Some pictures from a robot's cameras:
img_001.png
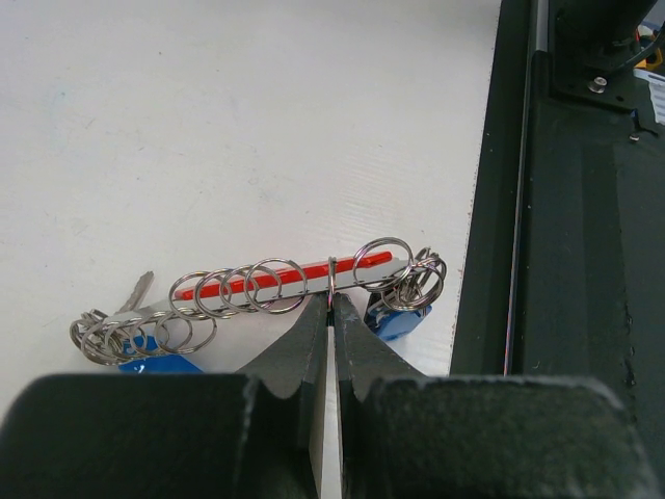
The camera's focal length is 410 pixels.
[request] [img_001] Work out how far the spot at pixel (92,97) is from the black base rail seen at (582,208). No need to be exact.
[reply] approximately 35 centimetres
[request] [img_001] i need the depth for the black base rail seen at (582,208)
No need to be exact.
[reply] approximately 27 centimetres
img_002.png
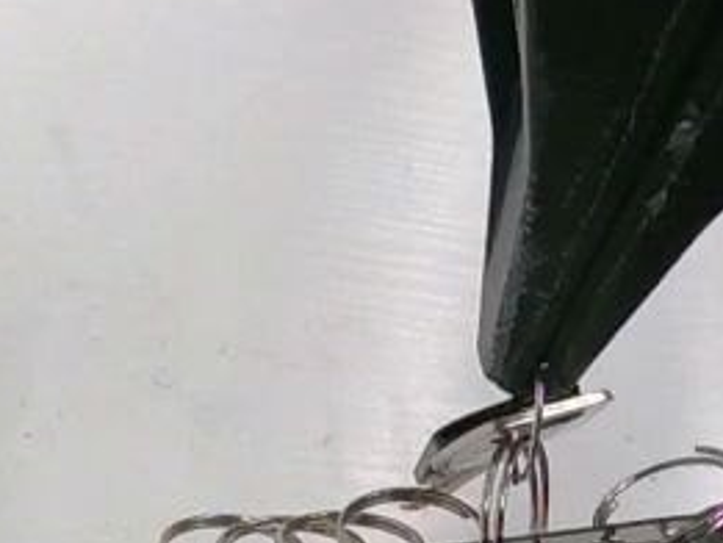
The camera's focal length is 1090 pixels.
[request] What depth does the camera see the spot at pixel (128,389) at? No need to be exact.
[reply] approximately 27 centimetres
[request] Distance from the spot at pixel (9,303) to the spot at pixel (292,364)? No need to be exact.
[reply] approximately 7 centimetres
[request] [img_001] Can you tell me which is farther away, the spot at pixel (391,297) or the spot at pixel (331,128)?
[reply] the spot at pixel (331,128)
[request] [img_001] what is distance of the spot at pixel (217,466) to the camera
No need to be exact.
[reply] approximately 3 centimetres
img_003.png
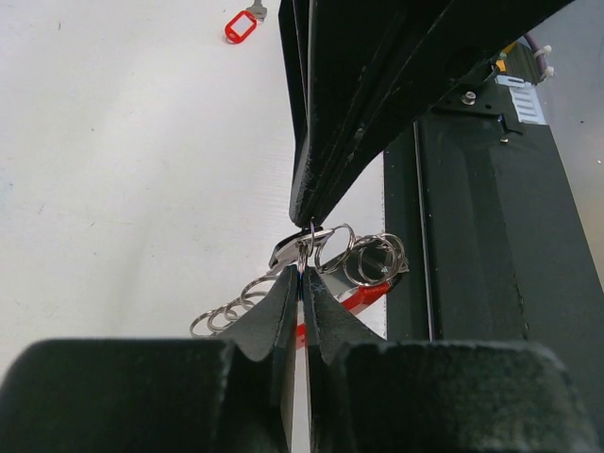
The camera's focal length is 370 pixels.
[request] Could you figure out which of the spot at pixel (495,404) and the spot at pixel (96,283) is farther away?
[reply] the spot at pixel (96,283)
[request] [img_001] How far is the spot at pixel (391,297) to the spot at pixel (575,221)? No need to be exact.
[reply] approximately 19 centimetres
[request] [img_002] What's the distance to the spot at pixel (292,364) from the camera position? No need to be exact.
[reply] approximately 28 centimetres
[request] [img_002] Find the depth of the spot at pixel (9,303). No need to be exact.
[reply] approximately 29 centimetres
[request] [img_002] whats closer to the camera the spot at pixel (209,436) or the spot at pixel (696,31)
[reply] the spot at pixel (696,31)
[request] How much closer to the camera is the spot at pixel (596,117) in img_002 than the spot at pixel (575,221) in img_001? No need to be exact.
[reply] 17 centimetres
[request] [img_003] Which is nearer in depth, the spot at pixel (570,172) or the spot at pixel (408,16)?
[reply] the spot at pixel (408,16)
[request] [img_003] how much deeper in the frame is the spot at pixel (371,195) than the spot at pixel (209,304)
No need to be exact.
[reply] approximately 6 centimetres
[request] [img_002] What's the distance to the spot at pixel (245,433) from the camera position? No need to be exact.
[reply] approximately 27 centimetres
